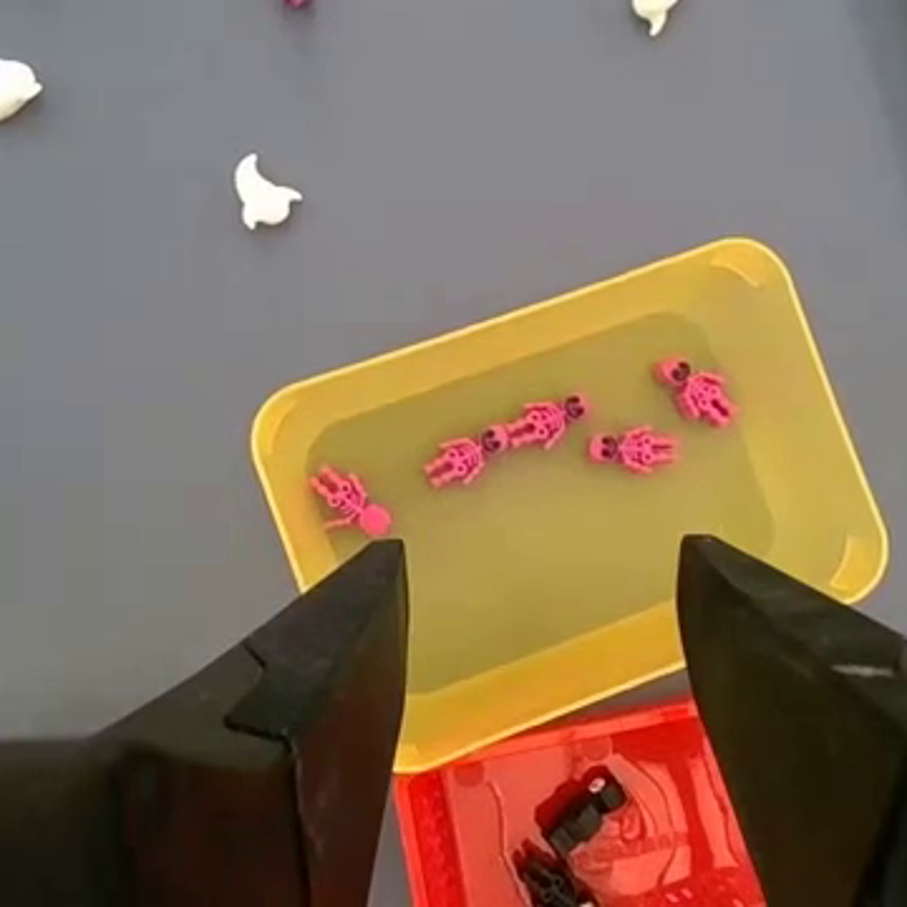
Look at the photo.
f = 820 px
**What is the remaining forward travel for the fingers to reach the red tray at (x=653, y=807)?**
roughly 15 cm

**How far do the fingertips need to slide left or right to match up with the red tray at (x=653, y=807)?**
right by 6 cm

